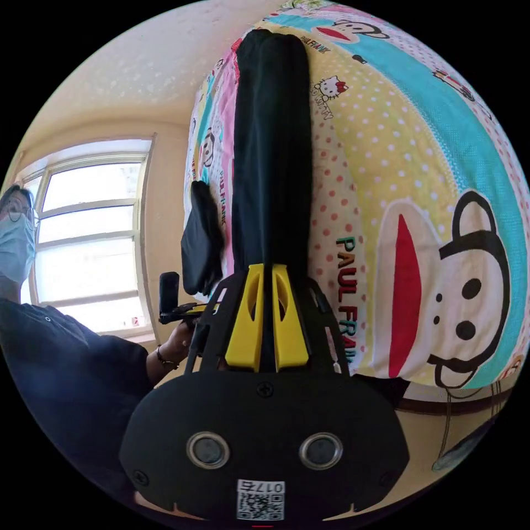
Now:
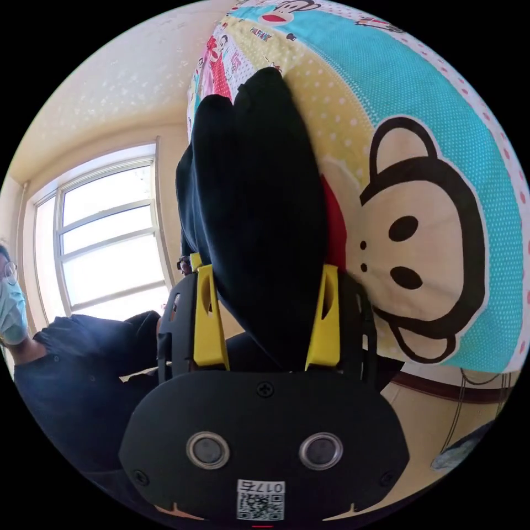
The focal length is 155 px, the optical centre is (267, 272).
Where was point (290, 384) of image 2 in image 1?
on the gripper
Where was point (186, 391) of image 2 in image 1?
on the gripper
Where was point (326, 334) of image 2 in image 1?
moved
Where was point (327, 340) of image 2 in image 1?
moved
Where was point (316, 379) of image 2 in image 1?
on the gripper
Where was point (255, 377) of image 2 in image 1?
on the gripper
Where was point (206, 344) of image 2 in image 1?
moved
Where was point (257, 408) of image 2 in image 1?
on the gripper
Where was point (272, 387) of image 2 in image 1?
on the gripper
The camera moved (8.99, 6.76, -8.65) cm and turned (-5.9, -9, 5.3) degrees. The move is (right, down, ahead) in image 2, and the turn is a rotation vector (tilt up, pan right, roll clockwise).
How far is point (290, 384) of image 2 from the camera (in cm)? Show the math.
In image 1: it moves with the camera, so can't triangulate
Depth ~ 4.6 cm
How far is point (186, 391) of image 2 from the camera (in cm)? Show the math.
In image 1: it moves with the camera, so can't triangulate
Depth ~ 4.2 cm
